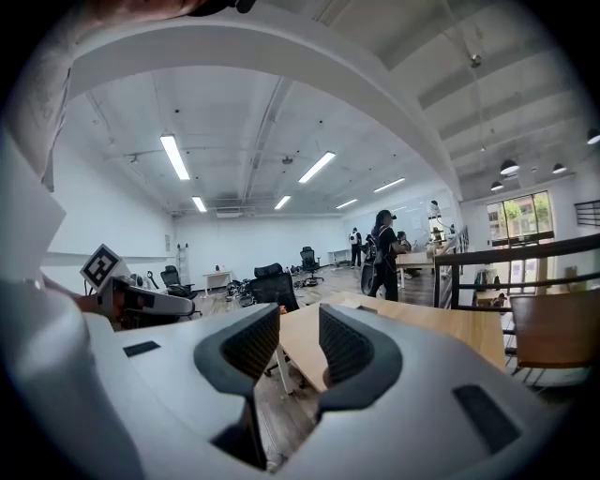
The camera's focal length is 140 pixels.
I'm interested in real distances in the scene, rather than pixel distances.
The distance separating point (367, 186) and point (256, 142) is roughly 496 centimeters.
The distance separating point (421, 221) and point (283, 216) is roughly 534 centimeters.
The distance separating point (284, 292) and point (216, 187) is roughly 390 centimeters.
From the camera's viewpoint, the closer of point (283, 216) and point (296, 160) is point (296, 160).
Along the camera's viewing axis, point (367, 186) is 564 centimeters out.
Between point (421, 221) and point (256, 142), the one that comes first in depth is point (256, 142).
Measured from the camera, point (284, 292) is 158 centimeters away.
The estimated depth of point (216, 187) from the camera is 381 centimeters.
